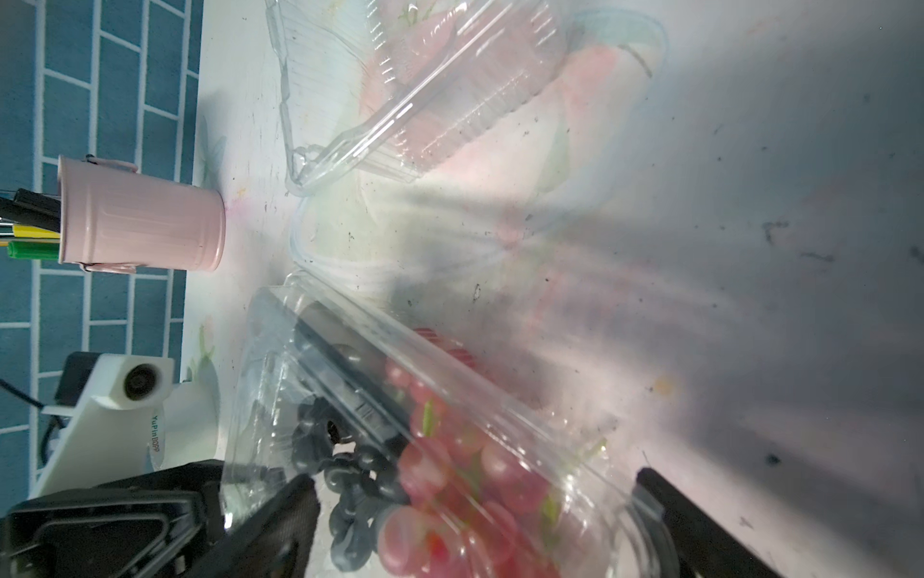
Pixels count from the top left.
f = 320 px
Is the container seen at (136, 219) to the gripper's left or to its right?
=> I'm going with left.
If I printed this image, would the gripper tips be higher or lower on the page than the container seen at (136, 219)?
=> The gripper tips are lower in the image.
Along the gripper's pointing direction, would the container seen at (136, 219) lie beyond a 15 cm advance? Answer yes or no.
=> yes
